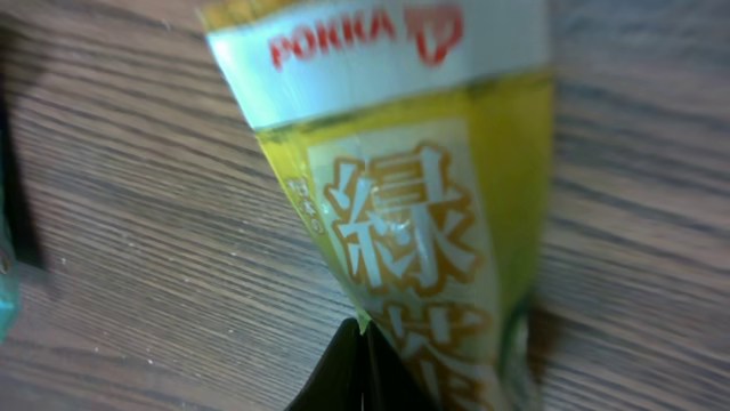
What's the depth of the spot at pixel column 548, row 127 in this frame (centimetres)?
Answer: Around 8.9 centimetres.
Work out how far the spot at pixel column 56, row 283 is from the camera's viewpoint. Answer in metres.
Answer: Around 0.166 metres.
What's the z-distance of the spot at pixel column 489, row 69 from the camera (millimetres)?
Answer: Around 83 millimetres.
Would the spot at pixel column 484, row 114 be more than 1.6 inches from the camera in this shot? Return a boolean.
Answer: True
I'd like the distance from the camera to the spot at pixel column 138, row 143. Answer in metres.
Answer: Around 0.124 metres.
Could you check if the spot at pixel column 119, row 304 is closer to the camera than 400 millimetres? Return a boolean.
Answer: True
